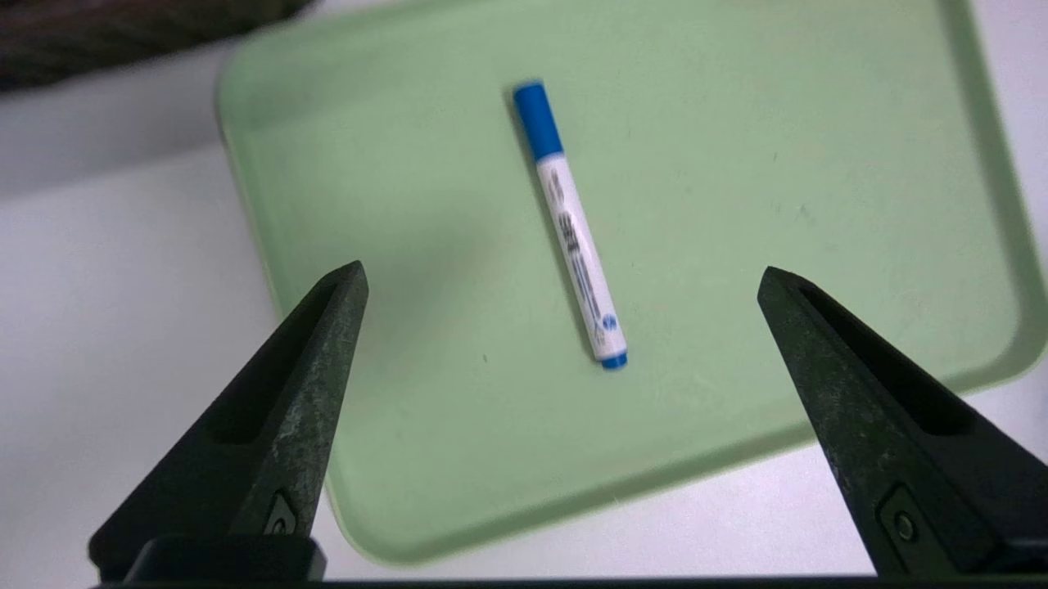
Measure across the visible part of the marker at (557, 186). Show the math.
Actual span ≈ 15.6 cm
Edge pixels: (525, 84), (615, 368)
Span in pixels = sqrt((615 - 525)^2 + (368 - 84)^2) = 298 px
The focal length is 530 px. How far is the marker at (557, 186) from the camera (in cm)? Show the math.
Depth = focal length * actual span / span in pixels = 530 * 15.6 / 298 = 27.7 cm
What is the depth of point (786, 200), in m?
0.30
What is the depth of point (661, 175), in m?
0.29
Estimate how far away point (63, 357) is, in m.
0.27
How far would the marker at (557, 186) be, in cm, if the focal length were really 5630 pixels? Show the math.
Depth = focal length * actual span / span in pixels = 5630 * 15.6 / 298 = 294.7 cm
